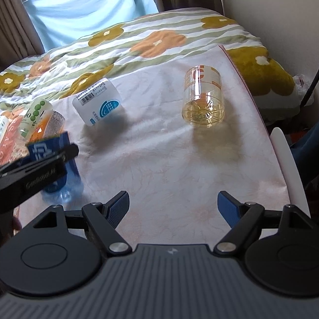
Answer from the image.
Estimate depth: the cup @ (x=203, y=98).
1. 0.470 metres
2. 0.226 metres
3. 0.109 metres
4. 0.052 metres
2.
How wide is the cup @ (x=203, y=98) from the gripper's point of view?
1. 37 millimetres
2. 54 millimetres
2.
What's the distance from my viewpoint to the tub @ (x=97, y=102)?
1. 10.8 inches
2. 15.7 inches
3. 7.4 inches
1.
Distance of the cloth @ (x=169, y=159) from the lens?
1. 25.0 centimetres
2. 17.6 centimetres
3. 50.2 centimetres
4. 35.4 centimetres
1.
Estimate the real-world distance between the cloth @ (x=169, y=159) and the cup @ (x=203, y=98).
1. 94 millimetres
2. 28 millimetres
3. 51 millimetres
1.
